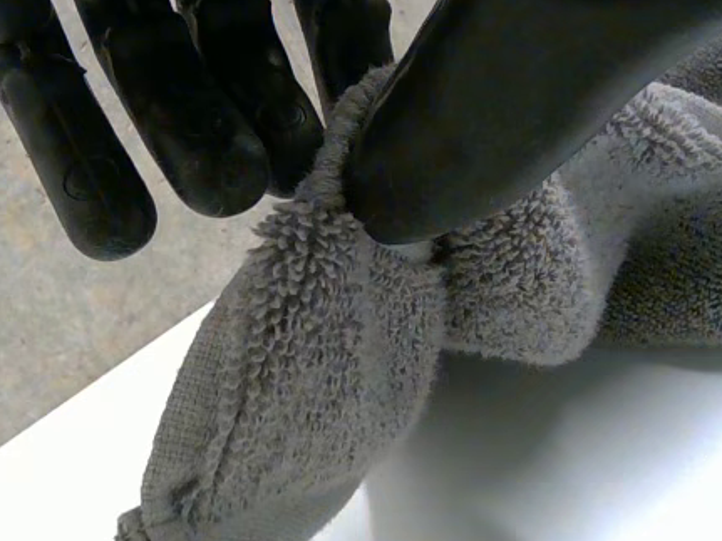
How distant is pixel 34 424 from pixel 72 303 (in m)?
0.11

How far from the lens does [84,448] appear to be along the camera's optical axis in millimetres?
476

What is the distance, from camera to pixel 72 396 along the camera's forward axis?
0.59 meters

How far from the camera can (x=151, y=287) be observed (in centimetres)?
60.7

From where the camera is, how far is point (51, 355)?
578mm

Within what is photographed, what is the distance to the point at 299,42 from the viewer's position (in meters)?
0.64

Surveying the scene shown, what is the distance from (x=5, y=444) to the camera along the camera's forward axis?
56.4cm

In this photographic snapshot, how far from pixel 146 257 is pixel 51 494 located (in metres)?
0.24

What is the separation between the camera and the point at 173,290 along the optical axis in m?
0.62

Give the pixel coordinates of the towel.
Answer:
(319,391)

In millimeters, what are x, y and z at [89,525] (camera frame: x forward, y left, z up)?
(374, 158, -149)

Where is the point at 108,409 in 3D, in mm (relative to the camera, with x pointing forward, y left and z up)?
(521, 205, -113)

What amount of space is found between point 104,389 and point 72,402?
38 mm

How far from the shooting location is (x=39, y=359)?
0.57 meters
